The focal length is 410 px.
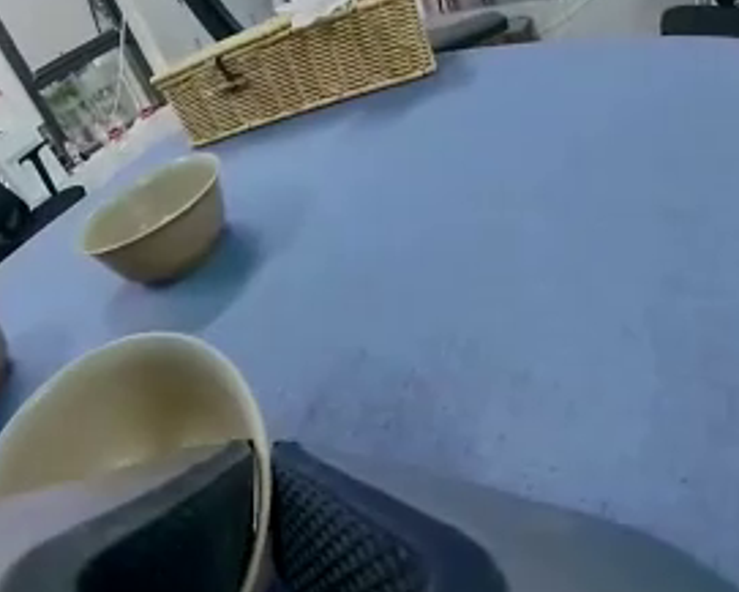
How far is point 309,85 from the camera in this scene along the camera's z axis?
0.403 meters

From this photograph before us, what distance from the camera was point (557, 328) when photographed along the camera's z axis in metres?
0.165

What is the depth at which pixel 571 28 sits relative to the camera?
7.481 ft

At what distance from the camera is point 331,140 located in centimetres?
35.2

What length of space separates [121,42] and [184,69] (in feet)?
10.441

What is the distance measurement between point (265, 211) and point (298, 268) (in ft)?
0.272

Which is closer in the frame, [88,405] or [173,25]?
[88,405]

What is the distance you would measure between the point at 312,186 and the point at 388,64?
19.4cm

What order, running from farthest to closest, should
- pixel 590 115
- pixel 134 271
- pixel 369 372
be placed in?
pixel 590 115 → pixel 134 271 → pixel 369 372

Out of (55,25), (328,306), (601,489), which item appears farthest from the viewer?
(55,25)

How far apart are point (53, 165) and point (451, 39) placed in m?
2.432

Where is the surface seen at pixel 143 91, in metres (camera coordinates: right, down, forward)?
(-1.812, -1.695, 2.769)

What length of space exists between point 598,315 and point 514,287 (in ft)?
0.123

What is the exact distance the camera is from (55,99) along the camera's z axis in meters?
2.223

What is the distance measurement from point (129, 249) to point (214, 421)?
0.455ft

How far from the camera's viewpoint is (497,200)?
232 mm

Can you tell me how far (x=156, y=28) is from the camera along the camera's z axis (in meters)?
2.356

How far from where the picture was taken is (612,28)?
2.148 meters

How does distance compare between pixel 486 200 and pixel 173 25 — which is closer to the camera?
pixel 486 200

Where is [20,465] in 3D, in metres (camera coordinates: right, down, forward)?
(-0.123, 0.067, 0.112)

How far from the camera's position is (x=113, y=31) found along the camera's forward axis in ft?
7.903

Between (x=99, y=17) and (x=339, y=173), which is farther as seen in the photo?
(x=99, y=17)

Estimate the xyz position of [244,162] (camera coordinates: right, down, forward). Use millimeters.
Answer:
(-120, -131, 373)
